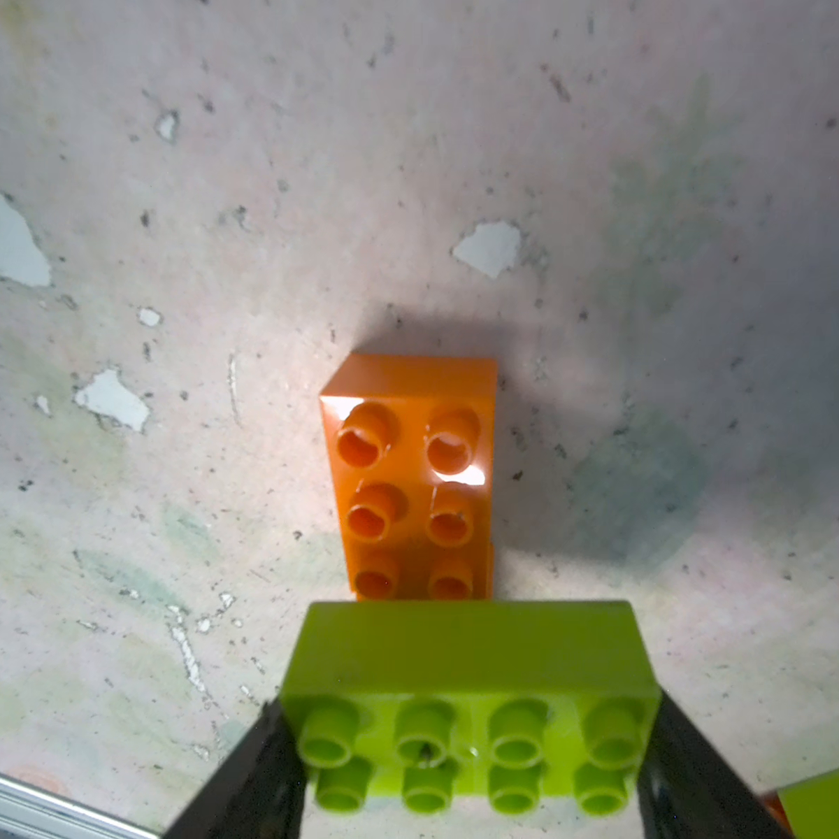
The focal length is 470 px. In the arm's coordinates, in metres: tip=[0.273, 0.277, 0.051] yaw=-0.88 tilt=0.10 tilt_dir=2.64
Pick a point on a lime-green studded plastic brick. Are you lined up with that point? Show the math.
Lime-green studded plastic brick: at (471, 655)
Going straight down, the gripper lands at: (460, 702)
Gap right in the image ≈ 0.003 m
Gap up in the image ≈ 0.025 m
Image right, in the arm's axes = (cos(yaw), sin(yaw)) = (cos(-0.88), sin(-0.88)) = (0.637, -0.771)
Image up, in the arm's axes = (-sin(yaw), cos(yaw)) = (0.771, 0.637)
Move = gap right · image right + gap up · image up = 0.003 · (0.637, -0.771) + 0.025 · (0.771, 0.637) = (0.021, 0.014) m
Target = tip + move = (0.273, 0.277) + (0.021, 0.014) = (0.294, 0.291) m
Length of the move = √(0.021² + 0.014²) = 0.025 m
Lined up (within 0.02 m)? 0.025 ≥ 0.02, so no
